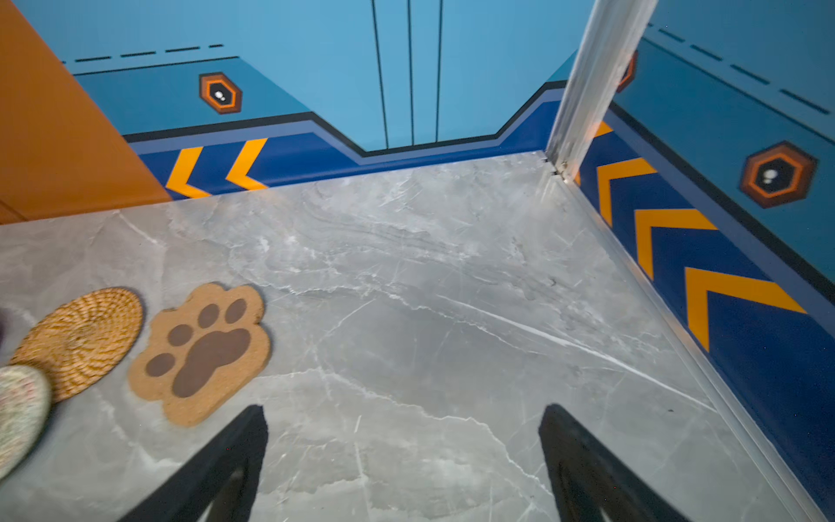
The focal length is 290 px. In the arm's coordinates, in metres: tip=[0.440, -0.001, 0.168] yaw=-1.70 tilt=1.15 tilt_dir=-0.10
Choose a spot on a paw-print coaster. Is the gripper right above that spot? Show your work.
Paw-print coaster: pixel (207, 352)
Where the gripper would land: (417, 467)
Gap right in the picture ≈ -0.187 m
Gap up in the picture ≈ 0.083 m
Picture right, in the arm's axes = (cos(yaw), sin(yaw)) = (cos(-1.70), sin(-1.70)) = (-0.129, -0.992)
Picture up, in the arm's axes = (-sin(yaw), cos(yaw)) = (0.992, -0.129)
Move = gap right × picture right + gap up × picture up = -0.187 × (-0.129, -0.992) + 0.083 × (0.992, -0.129) = (0.106, 0.175) m
Target = tip + move = (0.440, -0.001) + (0.106, 0.175) = (0.546, 0.174) m
Length of the move = √(0.106² + 0.175²) = 0.205 m
Lined up (within 0.02 m)? 0.205 ≥ 0.02, so no
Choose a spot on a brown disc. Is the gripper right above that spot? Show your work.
Brown disc: pixel (82, 338)
Where the gripper would land: (417, 467)
Gap right in the picture ≈ -0.315 m
Gap up in the picture ≈ 0.099 m
Picture right, in the arm's axes = (cos(yaw), sin(yaw)) = (cos(-1.70), sin(-1.70)) = (-0.129, -0.992)
Picture up, in the arm's axes = (-sin(yaw), cos(yaw)) = (0.992, -0.129)
Move = gap right × picture right + gap up × picture up = -0.315 × (-0.129, -0.992) + 0.099 × (0.992, -0.129) = (0.139, 0.300) m
Target = tip + move = (0.440, -0.001) + (0.139, 0.300) = (0.579, 0.299) m
Length of the move = √(0.139² + 0.300²) = 0.331 m
Lined up (within 0.02 m)? 0.331 ≥ 0.02, so no
